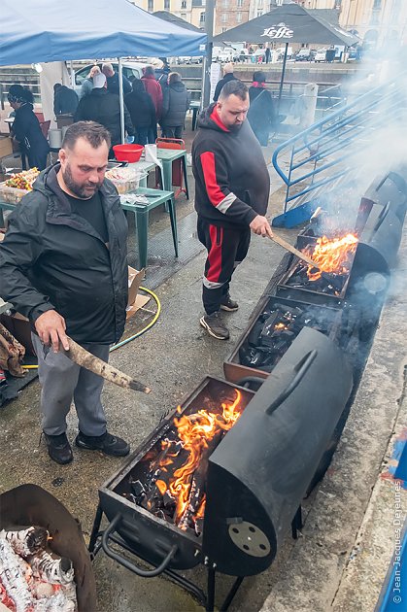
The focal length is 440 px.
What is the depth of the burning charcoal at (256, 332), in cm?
388.1
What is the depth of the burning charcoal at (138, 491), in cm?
247.5
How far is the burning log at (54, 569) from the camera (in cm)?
229.6
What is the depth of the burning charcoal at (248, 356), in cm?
369.2
